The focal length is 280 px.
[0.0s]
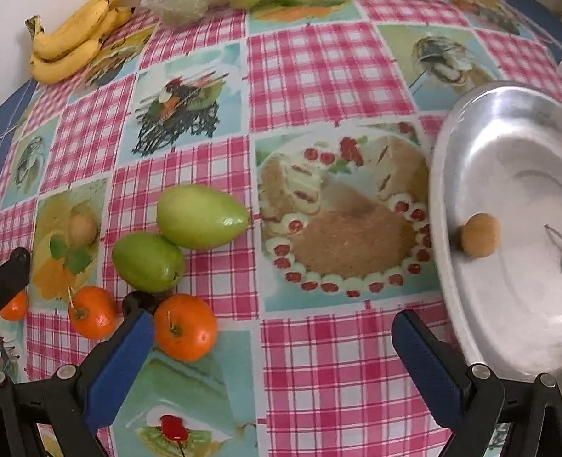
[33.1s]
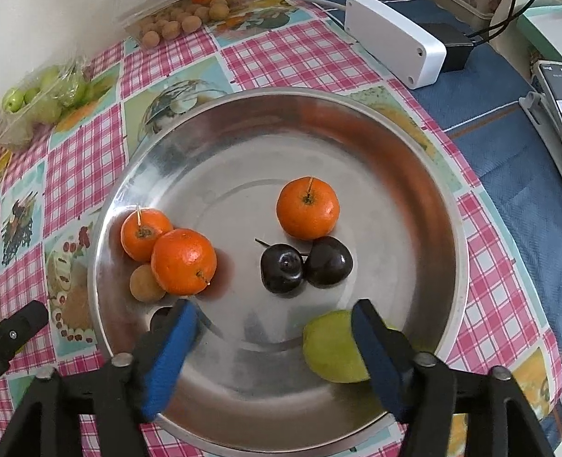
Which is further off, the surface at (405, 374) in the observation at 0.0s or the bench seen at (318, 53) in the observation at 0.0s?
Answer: the bench seen at (318, 53) in the observation at 0.0s
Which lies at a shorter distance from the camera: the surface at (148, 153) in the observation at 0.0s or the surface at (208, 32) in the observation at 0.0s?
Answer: the surface at (148, 153) in the observation at 0.0s
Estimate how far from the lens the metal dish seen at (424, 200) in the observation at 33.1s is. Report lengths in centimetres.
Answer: ~15.2 cm
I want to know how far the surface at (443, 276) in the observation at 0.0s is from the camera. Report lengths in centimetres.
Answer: ~11.4 cm
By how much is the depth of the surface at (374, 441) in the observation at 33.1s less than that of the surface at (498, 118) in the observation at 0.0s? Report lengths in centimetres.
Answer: 2.4 cm
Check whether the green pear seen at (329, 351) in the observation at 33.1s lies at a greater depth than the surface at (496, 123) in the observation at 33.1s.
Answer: no
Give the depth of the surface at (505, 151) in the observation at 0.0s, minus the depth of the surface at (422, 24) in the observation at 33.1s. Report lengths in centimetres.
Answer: -4.1 cm
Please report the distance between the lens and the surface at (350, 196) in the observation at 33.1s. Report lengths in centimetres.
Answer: ~18.2 cm
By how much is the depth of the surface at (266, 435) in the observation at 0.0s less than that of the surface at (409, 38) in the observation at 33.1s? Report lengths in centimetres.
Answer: 4.6 cm
